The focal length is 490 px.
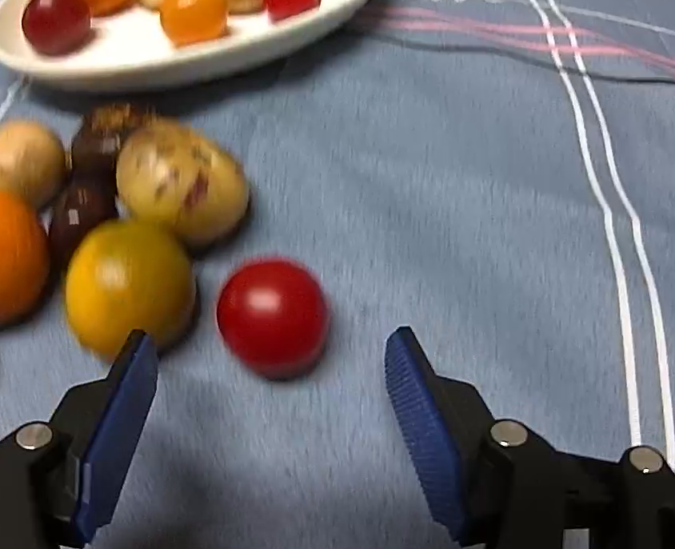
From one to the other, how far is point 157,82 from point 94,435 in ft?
0.546

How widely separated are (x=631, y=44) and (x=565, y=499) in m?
0.275

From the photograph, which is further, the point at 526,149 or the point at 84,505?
the point at 526,149

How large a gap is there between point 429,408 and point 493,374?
0.055 meters

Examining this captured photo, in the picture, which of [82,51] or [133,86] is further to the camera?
[82,51]

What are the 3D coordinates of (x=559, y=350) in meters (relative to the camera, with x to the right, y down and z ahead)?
(0.071, 0.025, 0.144)

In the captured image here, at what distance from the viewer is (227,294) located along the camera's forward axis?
132 mm

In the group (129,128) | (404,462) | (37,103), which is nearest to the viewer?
(404,462)

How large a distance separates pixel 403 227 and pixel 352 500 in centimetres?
9.1

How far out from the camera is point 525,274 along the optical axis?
160mm

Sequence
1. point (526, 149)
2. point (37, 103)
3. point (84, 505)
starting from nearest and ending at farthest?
point (84, 505), point (526, 149), point (37, 103)

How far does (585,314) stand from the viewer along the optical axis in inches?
5.93

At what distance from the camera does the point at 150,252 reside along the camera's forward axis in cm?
13.1

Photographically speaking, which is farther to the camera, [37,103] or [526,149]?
[37,103]

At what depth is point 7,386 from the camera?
134 mm

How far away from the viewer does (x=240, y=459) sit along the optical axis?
5.07 inches

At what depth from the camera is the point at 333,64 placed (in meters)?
0.223

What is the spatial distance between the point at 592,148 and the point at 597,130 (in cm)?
1.3

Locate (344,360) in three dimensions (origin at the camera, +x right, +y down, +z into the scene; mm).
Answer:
(2, 26, 145)

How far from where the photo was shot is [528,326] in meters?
0.149

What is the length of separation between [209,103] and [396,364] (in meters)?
0.150

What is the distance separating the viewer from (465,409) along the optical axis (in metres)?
0.092

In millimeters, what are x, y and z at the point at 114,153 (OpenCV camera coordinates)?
(-83, -44, 166)
